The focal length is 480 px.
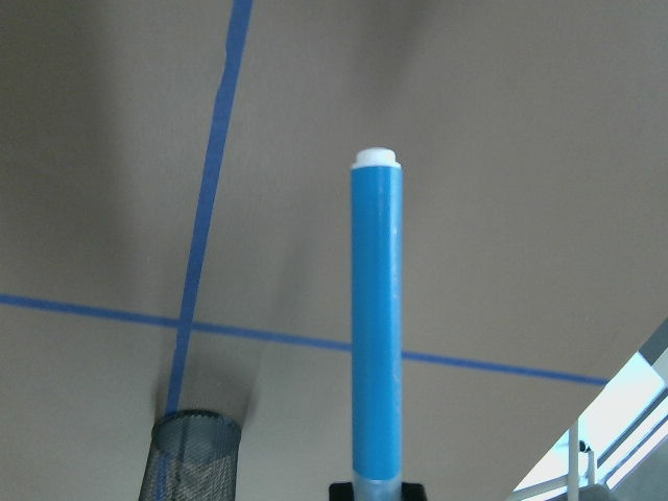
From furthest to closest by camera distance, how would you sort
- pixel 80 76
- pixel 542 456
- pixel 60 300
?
pixel 542 456, pixel 60 300, pixel 80 76

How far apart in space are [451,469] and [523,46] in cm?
43.8

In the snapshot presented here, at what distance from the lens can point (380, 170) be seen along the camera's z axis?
13.1cm

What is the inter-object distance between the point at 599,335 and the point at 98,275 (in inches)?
16.56

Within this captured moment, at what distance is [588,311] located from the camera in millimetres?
415

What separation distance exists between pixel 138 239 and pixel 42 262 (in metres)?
0.070

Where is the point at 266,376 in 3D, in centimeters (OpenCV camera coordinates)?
(-5.8, 11.0, 42.3)

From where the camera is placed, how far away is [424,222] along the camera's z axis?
34.7 cm

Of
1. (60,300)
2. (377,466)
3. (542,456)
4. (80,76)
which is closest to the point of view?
(377,466)

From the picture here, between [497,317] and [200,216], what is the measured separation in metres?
0.254

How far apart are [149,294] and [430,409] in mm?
283

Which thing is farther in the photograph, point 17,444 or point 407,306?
point 17,444

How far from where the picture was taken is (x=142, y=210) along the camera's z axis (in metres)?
0.319

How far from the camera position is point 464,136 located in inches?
12.28

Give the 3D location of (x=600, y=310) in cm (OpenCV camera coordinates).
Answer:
(23.1, 5.2, 41.6)

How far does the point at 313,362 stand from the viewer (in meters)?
0.418

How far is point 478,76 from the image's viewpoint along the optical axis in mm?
291

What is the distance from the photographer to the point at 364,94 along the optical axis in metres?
0.290

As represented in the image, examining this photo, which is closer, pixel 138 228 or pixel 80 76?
pixel 80 76

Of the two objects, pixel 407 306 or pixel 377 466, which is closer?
pixel 377 466

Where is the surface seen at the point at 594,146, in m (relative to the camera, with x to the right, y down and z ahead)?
(0.176, -0.070, 0.325)

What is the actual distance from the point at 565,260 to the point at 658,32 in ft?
0.547

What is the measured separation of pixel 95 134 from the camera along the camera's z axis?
0.946 ft
